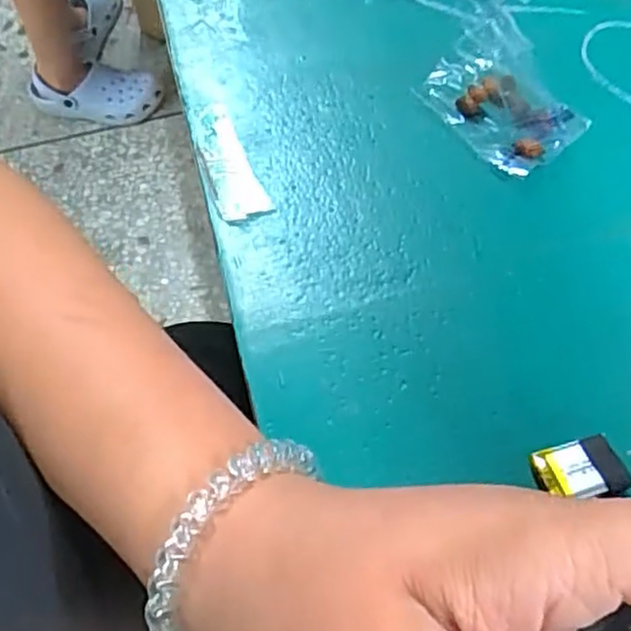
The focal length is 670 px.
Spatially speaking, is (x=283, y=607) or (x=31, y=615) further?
(x=31, y=615)

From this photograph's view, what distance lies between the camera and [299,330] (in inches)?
11.54

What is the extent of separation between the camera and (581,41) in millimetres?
357

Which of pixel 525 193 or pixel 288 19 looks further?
pixel 288 19

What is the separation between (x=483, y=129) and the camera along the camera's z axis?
331 millimetres

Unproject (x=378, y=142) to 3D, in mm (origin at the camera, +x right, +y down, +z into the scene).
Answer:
(32, -88, 333)

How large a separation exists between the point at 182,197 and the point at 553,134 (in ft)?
3.066

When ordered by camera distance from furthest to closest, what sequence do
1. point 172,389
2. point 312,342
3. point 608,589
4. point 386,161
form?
point 386,161 → point 312,342 → point 172,389 → point 608,589

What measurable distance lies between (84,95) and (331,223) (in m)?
1.039

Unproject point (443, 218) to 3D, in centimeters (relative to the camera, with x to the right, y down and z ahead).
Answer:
(6.0, -4.6, 31.7)

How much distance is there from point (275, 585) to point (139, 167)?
1.145 m

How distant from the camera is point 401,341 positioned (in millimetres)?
293

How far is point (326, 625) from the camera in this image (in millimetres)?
143

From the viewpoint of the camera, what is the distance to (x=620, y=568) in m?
0.140

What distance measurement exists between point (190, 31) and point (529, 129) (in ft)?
0.621

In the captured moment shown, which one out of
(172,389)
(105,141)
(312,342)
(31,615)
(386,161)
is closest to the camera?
(31,615)

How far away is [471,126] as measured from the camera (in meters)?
0.332

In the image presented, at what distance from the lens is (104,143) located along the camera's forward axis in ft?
3.992

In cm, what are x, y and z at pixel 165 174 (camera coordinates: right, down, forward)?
(-27.2, -25.8, 119.4)

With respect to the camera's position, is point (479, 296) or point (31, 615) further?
point (479, 296)

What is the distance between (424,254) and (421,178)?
42mm

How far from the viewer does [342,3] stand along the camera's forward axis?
14.62 inches

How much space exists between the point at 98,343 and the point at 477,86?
23.5cm
